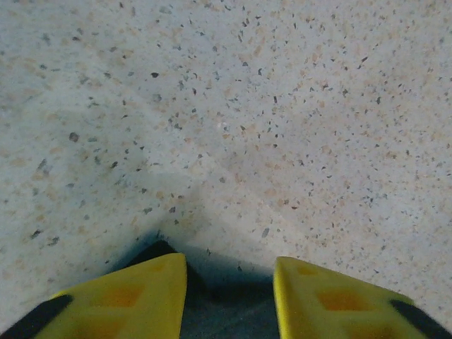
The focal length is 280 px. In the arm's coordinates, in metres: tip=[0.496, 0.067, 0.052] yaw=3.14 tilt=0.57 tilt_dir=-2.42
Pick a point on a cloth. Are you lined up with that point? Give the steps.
Cloth: at (159, 248)
Spot straight below the gripper: (194, 235)
Error right in the image ≈ -0.016 m
Error up in the image ≈ -0.004 m
Image right, in the arm's axes = (cos(yaw), sin(yaw)) = (cos(3.14), sin(3.14)) = (-1.000, 0.002)
Image up, in the arm's axes = (-sin(yaw), cos(yaw)) = (-0.002, -1.000)
Move = error right × image right + error up × image up = -0.016 × (-1.000, 0.002) + (-0.004) × (-0.002, -1.000) = (0.016, 0.004) m
Goal = tip + move = (0.496, 0.067) + (0.016, 0.004) = (0.512, 0.071) m
Distance to move = √(0.016² + 0.004²) = 0.016 m
Lined up (within 0.02 m)? 0.016 < 0.02, so yes
